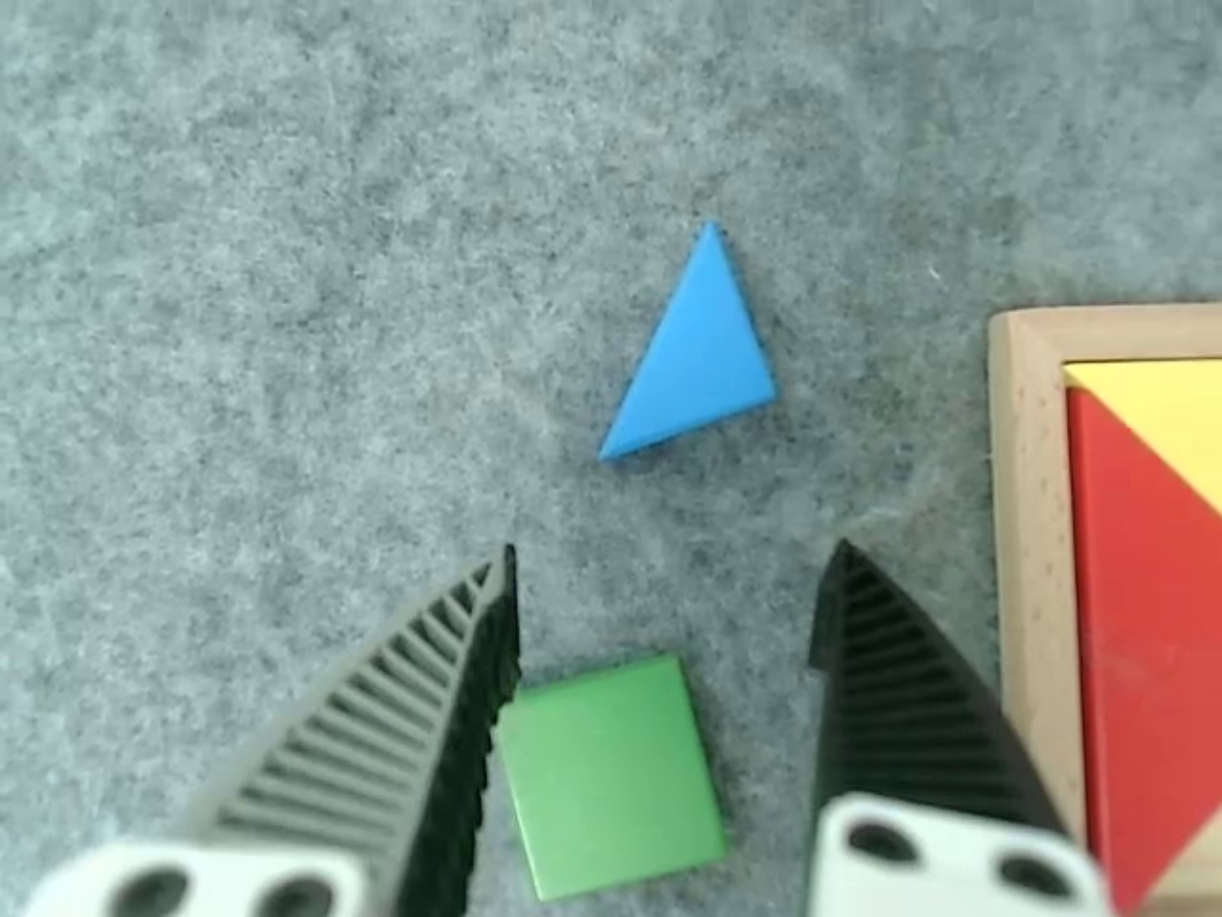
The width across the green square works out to 3.4 cm.
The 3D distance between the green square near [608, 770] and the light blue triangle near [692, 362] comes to 7.4 cm.
